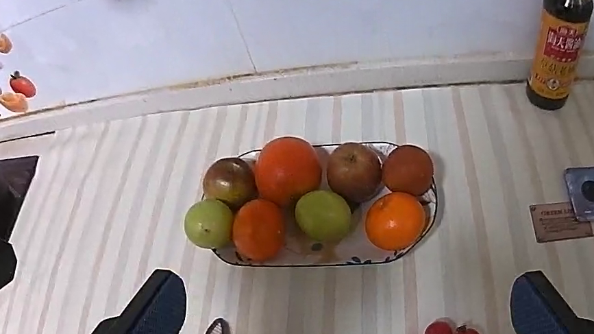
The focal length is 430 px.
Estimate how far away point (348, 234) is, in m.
0.463
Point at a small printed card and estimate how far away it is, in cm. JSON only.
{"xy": [553, 221], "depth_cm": 44.5}
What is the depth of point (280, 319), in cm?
42.1
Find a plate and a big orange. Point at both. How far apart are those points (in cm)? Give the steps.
Plate: at (355, 249), depth ≈ 45.0 cm
Big orange: at (397, 218), depth ≈ 41.1 cm
Offset across the image ≈ 5.6 cm
Depth offset = 45.0 - 41.1 = 3.9 cm
Distance = √(offset across the image² + depth offset²) = √(5.6² + 3.9²) = 6.8 cm
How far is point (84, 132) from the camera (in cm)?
64.1
